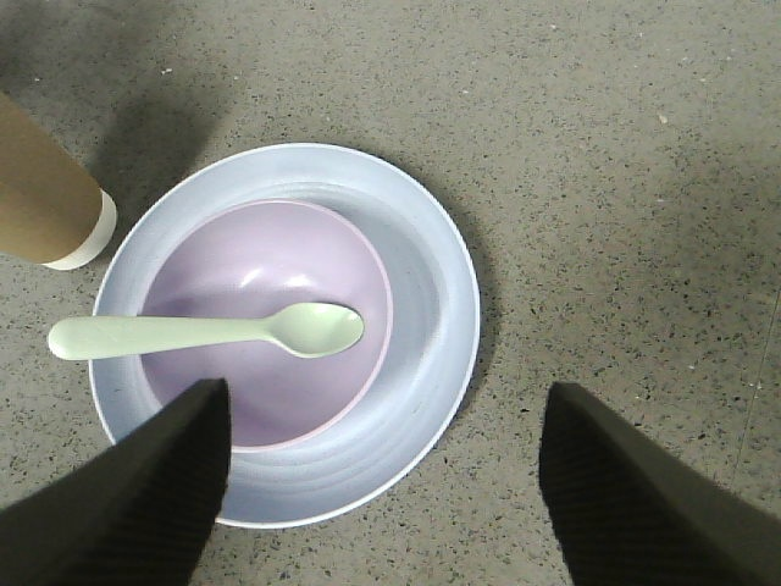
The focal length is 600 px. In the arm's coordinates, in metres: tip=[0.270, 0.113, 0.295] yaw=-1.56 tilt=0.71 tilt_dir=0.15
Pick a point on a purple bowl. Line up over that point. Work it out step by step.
Purple bowl: pixel (266, 255)
Where the gripper would land: (427, 460)
Offset right in the picture ≈ -0.095 m
Offset up in the picture ≈ 0.115 m
Picture right, in the arm's axes = (cos(yaw), sin(yaw)) = (cos(-1.56), sin(-1.56)) = (0.011, -1.000)
Picture up, in the arm's axes = (-sin(yaw), cos(yaw)) = (1.000, 0.011)
Move = offset right · picture right + offset up · picture up = -0.095 · (0.011, -1.000) + 0.115 · (1.000, 0.011) = (0.114, 0.096) m
Goal = tip + move = (0.270, 0.113) + (0.114, 0.096) = (0.384, 0.209) m
Distance to move = √(0.114² + 0.096²) = 0.149 m
Already lined up (within 0.02 m)? 0.149 ≥ 0.02, so no
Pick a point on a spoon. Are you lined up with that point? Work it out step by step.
Spoon: pixel (313, 330)
Where the gripper would land: (427, 460)
Offset right in the picture ≈ -0.064 m
Offset up in the picture ≈ 0.070 m
Picture right, in the arm's axes = (cos(yaw), sin(yaw)) = (cos(-1.56), sin(-1.56)) = (0.011, -1.000)
Picture up, in the arm's axes = (-sin(yaw), cos(yaw)) = (1.000, 0.011)
Move = offset right · picture right + offset up · picture up = -0.064 · (0.011, -1.000) + 0.070 · (1.000, 0.011) = (0.069, 0.065) m
Goal = tip + move = (0.270, 0.113) + (0.069, 0.065) = (0.339, 0.178) m
Distance to move = √(0.069² + 0.065²) = 0.095 m
Lined up (within 0.02 m)? 0.095 ≥ 0.02, so no
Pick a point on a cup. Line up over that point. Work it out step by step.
Cup: pixel (57, 219)
Where the gripper would land: (427, 460)
Offset right in the picture ≈ -0.203 m
Offset up in the picture ≈ 0.126 m
Picture right, in the arm's axes = (cos(yaw), sin(yaw)) = (cos(-1.56), sin(-1.56)) = (0.011, -1.000)
Picture up, in the arm's axes = (-sin(yaw), cos(yaw)) = (1.000, 0.011)
Move = offset right · picture right + offset up · picture up = -0.203 · (0.011, -1.000) + 0.126 · (1.000, 0.011) = (0.124, 0.204) m
Goal = tip + move = (0.270, 0.113) + (0.124, 0.204) = (0.394, 0.317) m
Distance to move = √(0.124² + 0.204²) = 0.239 m
Already lined up (within 0.02 m)? 0.239 ≥ 0.02, so no
